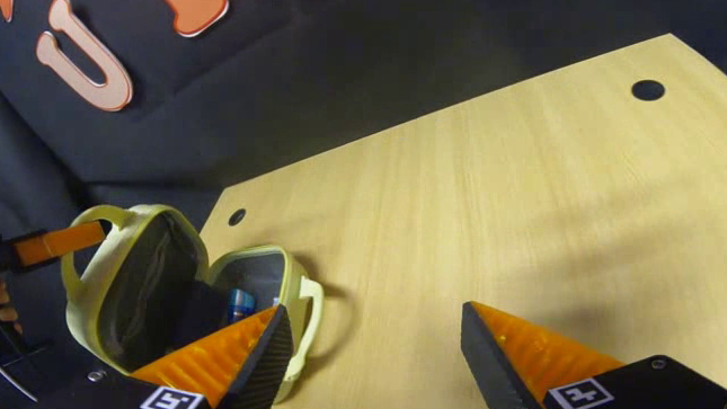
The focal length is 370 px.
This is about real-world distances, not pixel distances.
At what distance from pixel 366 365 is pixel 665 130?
0.508 meters

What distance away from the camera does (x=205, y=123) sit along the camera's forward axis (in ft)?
2.258

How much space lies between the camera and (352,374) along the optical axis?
0.401 m

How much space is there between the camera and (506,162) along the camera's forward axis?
1.589ft

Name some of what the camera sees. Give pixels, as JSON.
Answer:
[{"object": "half-open pale-green suitcase", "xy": [149, 282]}]

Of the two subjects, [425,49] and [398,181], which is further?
[398,181]

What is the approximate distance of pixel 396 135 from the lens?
0.675 metres

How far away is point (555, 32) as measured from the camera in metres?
0.457

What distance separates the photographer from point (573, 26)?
0.442 metres

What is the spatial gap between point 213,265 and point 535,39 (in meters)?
0.690

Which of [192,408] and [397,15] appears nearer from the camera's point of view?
[192,408]

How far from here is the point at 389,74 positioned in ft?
1.854

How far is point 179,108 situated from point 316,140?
0.971 ft

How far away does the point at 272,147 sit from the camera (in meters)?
0.744

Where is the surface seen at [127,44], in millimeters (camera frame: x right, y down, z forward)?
(-444, -320, 512)

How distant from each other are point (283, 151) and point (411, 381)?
572 millimetres

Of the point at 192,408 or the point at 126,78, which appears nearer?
the point at 192,408

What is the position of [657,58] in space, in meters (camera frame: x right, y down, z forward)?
(0.485, -0.247, 0.402)
